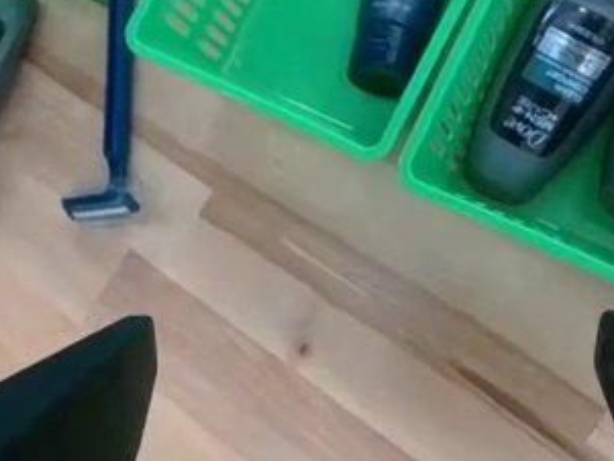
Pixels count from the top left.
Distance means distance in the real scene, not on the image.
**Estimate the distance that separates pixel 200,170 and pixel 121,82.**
Estimated: 0.057 metres.

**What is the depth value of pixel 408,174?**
Roughly 0.215 metres.

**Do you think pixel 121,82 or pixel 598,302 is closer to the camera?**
Pixel 598,302.

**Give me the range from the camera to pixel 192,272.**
The camera is 0.298 metres from pixel 192,272.

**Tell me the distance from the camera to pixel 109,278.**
About 0.310 metres.

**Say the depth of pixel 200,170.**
The depth is 0.303 metres.

